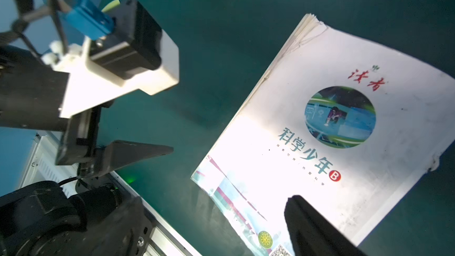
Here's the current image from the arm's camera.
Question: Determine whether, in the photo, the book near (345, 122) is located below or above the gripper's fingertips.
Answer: The book near (345, 122) appears above the gripper's fingertips in the photo.

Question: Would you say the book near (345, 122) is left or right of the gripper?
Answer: Right, as far as I can tell.

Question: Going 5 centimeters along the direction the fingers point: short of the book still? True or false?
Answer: true

